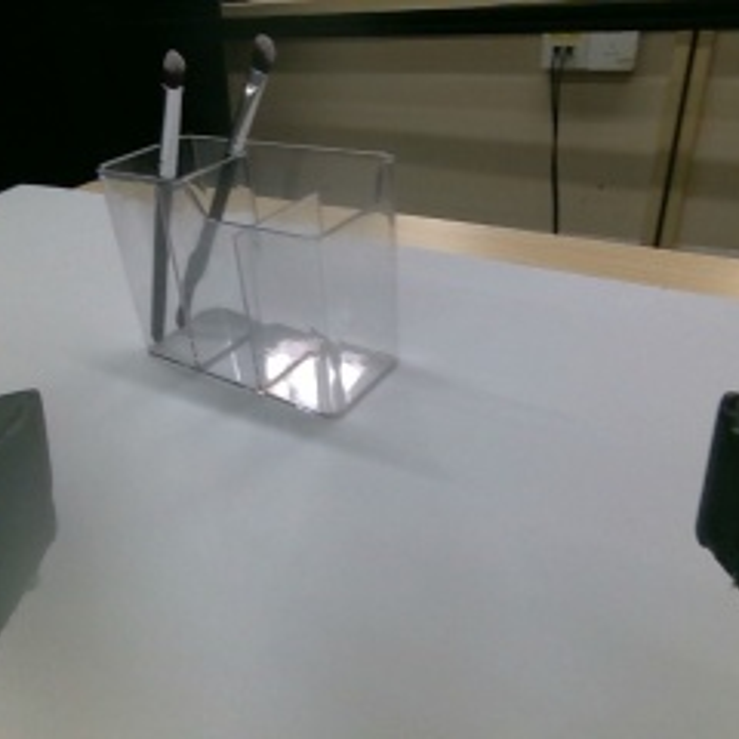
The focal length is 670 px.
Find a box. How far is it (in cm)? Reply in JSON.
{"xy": [263, 269], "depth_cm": 27.1}
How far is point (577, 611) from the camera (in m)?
0.202
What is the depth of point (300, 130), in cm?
168.0
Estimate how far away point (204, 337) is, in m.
0.319
